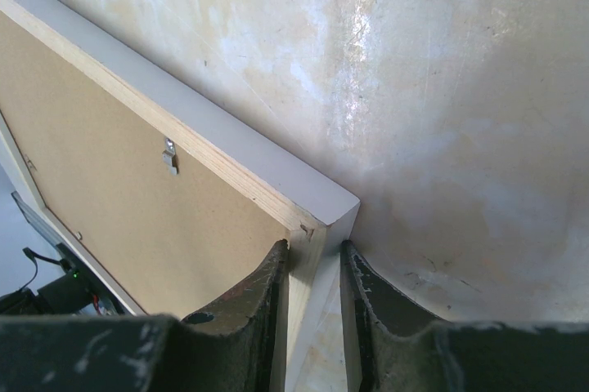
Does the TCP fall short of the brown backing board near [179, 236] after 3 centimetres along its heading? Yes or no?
yes
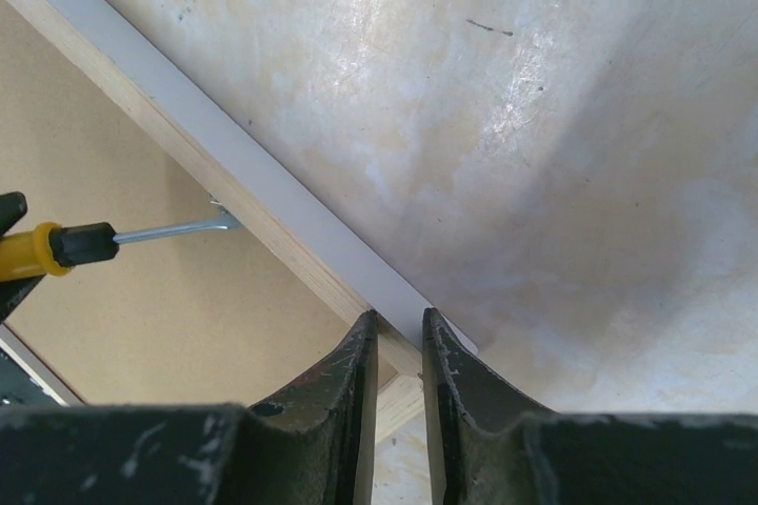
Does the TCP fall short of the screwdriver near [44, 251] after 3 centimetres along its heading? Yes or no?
no
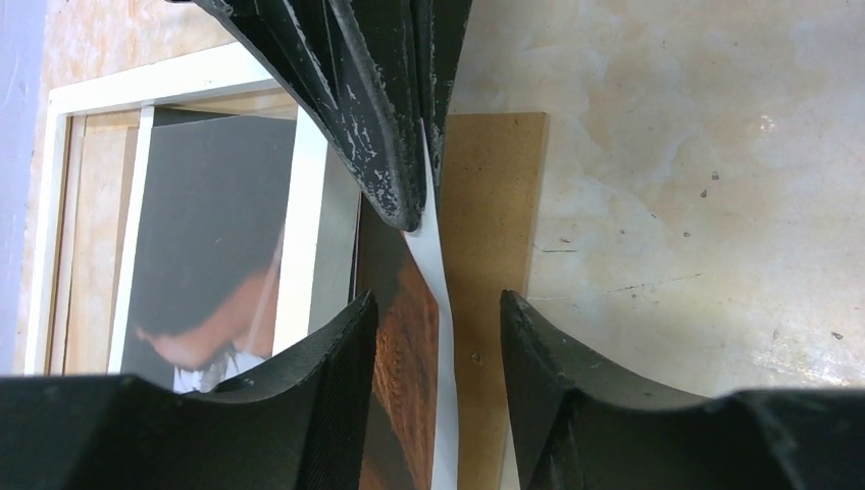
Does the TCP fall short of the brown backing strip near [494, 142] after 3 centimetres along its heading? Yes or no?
yes
